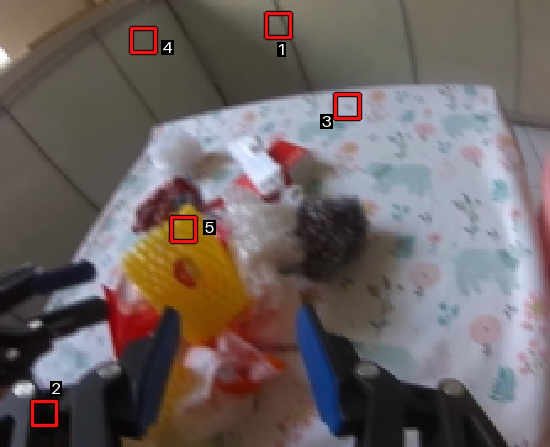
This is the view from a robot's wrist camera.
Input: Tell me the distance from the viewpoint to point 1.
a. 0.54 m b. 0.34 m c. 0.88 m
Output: c
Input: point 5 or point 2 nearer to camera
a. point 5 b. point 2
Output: b
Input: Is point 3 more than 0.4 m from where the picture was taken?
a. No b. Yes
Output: a
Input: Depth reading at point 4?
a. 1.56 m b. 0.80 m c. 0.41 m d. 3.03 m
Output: b
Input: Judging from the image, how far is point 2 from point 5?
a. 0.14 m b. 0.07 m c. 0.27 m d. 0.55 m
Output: a
